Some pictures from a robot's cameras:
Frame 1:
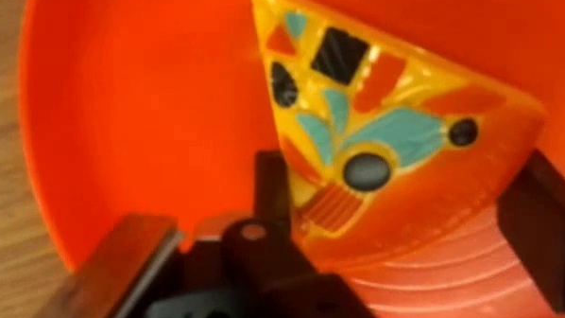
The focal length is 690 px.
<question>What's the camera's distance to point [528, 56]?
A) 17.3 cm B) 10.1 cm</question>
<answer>A</answer>
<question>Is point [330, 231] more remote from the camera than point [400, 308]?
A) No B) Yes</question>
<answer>A</answer>
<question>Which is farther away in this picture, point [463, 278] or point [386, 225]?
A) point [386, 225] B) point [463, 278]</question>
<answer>B</answer>
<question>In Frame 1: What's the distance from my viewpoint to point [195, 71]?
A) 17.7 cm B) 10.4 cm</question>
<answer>A</answer>
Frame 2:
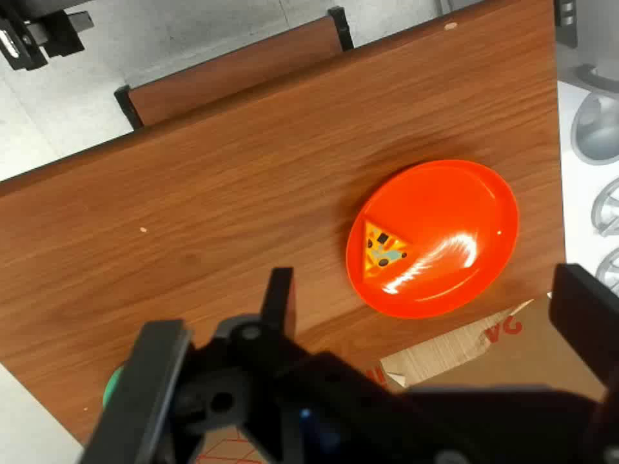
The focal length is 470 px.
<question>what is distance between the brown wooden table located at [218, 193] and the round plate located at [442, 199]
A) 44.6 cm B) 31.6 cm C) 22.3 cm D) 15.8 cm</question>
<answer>C</answer>
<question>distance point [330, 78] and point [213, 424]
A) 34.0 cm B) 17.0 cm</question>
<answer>A</answer>
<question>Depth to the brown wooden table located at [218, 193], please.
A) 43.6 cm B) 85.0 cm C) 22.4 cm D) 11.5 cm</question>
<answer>A</answer>
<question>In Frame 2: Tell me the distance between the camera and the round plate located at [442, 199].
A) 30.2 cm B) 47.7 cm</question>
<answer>B</answer>
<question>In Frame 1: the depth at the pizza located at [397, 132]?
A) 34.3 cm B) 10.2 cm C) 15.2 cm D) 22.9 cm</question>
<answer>C</answer>
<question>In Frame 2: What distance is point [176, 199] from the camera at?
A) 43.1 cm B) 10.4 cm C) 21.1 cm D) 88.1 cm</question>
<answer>A</answer>
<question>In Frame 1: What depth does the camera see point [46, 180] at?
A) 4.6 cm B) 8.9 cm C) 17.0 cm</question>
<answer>C</answer>
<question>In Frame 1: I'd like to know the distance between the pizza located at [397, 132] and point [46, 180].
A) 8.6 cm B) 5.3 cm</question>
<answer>A</answer>
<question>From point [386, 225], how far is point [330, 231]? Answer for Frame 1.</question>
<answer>1.3 cm.</answer>
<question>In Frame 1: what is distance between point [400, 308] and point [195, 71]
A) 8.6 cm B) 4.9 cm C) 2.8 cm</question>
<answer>A</answer>
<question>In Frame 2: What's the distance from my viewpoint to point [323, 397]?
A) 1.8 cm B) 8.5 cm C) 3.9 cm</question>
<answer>B</answer>
